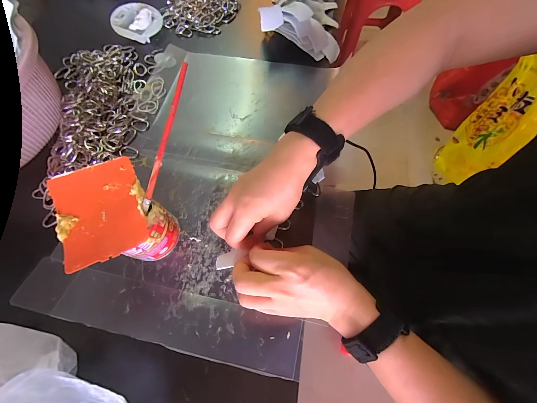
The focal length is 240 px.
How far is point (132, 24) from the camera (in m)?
0.428
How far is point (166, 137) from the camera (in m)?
0.249
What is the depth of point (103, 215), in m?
0.235
